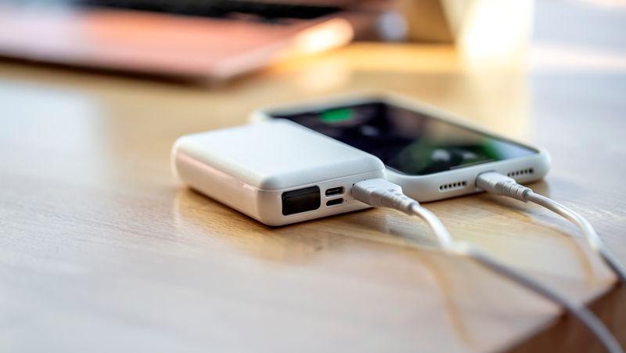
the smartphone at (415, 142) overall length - 5.8 in
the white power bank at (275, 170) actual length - 3.8 in
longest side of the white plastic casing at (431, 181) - 5.6 in
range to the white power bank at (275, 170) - 23.4 in
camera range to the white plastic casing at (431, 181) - 24.4 in
